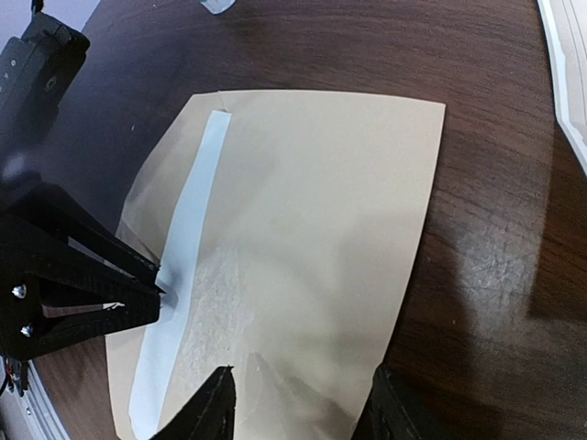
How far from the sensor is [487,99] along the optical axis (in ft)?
0.306

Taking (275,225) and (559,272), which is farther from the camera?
(275,225)

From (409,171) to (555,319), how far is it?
0.072 metres

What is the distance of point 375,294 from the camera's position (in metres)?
0.100

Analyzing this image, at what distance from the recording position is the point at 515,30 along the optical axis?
0.090 meters

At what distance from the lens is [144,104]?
18.9 cm

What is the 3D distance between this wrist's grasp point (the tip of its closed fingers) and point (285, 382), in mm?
18

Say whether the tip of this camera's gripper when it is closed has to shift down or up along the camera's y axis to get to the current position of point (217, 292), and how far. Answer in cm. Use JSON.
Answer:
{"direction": "up", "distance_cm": 2.3}

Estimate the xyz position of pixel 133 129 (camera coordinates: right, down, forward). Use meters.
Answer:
(-0.114, -0.061, 0.189)

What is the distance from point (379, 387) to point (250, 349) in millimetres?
55

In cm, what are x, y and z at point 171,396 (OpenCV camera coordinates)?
(-6.4, 9.0, 13.1)

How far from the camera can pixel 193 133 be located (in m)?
0.155

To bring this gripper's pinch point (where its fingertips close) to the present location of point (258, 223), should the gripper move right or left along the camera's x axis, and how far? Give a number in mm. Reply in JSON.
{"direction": "left", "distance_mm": 18}

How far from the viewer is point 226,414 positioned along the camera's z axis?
0.080 m

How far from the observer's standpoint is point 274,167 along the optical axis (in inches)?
4.98

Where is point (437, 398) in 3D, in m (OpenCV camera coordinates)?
(0.046, 0.060, 0.084)

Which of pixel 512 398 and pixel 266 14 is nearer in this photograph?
pixel 512 398

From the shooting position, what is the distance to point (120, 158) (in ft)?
0.622

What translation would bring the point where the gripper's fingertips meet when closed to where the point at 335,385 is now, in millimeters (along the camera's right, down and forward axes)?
(12, 5, 7)

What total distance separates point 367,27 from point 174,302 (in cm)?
15.7

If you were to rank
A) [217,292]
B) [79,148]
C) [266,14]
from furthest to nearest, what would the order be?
1. [79,148]
2. [266,14]
3. [217,292]

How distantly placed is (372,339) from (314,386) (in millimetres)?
29

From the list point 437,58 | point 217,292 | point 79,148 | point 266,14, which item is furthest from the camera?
point 79,148

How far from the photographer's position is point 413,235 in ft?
0.321

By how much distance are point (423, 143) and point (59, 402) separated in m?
0.351

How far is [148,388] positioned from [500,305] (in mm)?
170

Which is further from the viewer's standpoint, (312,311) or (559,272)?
(312,311)
